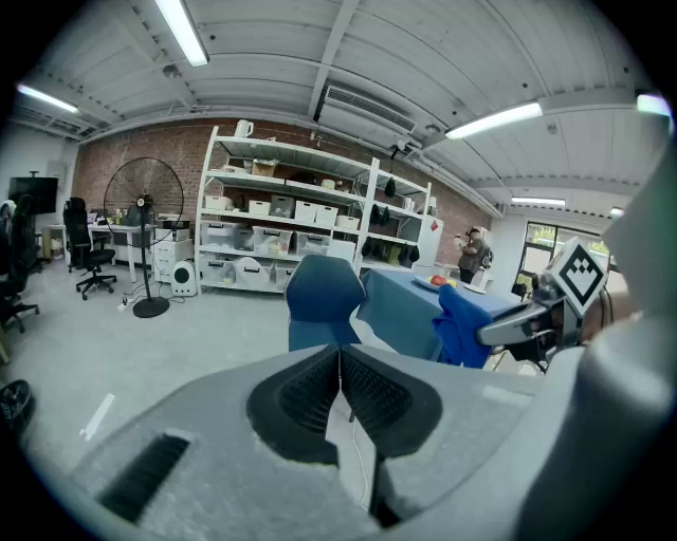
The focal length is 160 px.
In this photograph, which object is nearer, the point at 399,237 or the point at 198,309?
the point at 198,309

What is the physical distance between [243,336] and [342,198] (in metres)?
1.928

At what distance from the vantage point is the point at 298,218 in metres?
1.805

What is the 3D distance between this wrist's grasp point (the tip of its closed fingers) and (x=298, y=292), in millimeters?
783

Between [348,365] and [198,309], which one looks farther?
[198,309]

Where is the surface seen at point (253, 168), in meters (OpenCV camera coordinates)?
(-0.959, -1.100, 1.490)

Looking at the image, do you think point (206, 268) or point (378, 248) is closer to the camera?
point (206, 268)

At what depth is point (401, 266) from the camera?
2502 mm

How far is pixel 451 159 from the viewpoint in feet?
8.556

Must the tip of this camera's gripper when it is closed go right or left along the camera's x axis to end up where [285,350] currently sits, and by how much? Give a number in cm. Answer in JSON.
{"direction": "left", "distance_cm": 45.3}

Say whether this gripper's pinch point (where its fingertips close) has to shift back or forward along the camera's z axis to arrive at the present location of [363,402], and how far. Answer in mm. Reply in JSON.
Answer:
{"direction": "back", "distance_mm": 29}

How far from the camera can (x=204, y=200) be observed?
1424mm

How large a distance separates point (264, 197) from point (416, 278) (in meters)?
2.265

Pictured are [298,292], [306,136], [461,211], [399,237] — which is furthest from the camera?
[461,211]

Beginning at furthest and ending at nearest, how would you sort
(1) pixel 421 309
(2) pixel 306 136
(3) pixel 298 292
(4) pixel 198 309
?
(2) pixel 306 136, (4) pixel 198 309, (3) pixel 298 292, (1) pixel 421 309

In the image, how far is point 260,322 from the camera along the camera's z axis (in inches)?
57.16

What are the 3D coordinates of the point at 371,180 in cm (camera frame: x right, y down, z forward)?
(42.8, -114.9, 193.8)

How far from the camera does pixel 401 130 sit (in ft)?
6.197

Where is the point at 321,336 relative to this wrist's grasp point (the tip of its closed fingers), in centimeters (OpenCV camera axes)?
(-10.6, 32.0, 69.7)

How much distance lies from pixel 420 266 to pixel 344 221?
1.610m

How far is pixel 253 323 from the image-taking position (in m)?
1.406

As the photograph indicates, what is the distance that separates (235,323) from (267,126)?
2801 mm

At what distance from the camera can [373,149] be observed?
250.0 cm

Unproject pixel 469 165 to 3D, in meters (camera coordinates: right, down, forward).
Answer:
(2.861, -2.245, 2.582)

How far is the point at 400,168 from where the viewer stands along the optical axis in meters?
2.794

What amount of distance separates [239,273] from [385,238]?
195.5cm

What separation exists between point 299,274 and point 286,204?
121.0cm
